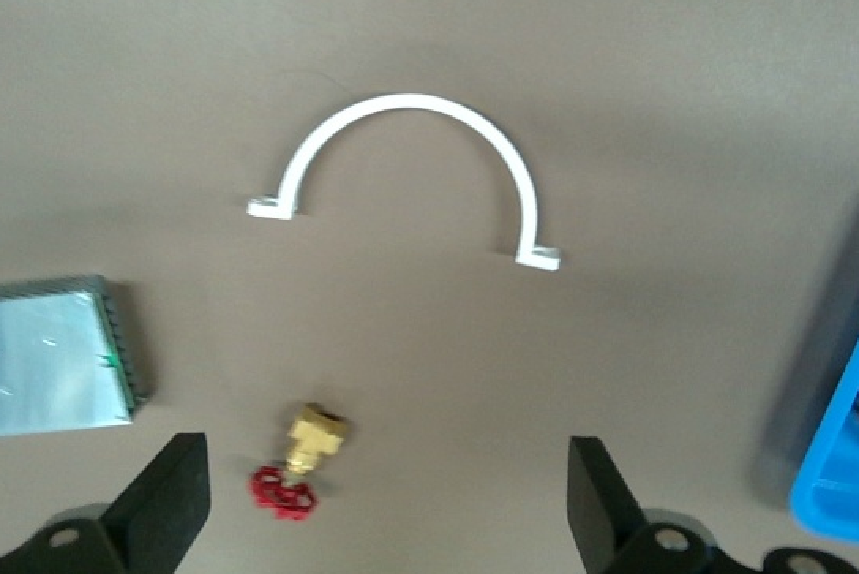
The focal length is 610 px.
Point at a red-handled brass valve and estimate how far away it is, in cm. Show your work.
Pixel: (299, 465)
Opposite edges: (273, 509), (328, 415)
Size in pixels = √((328 − 273)² + (509 − 415)²) = 109 px
Actual size ≈ 7.4 cm
Depth = focal length × actual size / size in pixels = 610 × 7.4 / 109 = 41.4 cm
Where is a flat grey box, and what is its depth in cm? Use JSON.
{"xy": [27, 364], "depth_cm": 40.4}
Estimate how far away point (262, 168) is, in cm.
40.1
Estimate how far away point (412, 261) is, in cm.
41.6
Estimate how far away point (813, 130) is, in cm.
38.4
